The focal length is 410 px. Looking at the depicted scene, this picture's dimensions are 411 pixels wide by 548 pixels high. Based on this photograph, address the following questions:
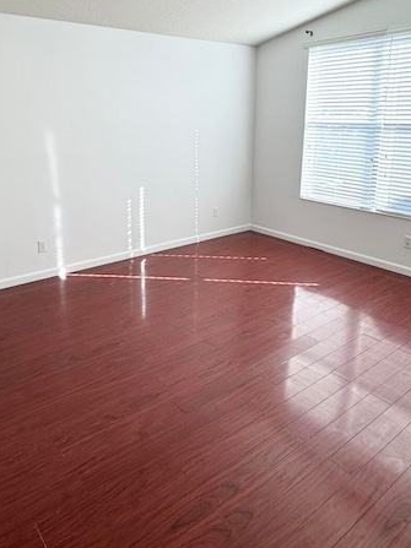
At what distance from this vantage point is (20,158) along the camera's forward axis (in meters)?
3.30

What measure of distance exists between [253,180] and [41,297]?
307 cm

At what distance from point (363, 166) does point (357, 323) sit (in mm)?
1753

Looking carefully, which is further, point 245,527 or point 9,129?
point 9,129

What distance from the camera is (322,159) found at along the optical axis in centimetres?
449

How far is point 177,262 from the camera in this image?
4.33 metres

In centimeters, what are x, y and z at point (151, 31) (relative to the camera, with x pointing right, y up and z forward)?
(-54, 242, 366)

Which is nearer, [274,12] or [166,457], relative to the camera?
[166,457]

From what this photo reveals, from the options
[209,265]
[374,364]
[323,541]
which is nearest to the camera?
[323,541]

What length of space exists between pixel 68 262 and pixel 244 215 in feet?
8.08

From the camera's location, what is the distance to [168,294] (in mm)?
3613

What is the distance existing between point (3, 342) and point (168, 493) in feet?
5.26

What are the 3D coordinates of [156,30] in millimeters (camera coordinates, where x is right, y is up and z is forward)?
(-485, 2411, 3637)

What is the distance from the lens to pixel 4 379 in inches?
97.0

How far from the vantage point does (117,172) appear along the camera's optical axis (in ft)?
13.0

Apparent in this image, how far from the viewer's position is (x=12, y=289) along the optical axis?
356 centimetres

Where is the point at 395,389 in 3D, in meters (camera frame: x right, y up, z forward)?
(1.06, -0.60, 2.61)

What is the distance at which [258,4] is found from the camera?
3.35 meters

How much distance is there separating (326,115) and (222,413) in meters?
3.36

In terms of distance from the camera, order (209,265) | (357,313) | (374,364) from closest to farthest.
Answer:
(374,364) → (357,313) → (209,265)

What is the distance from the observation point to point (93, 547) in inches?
64.7

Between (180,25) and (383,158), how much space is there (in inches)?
92.6
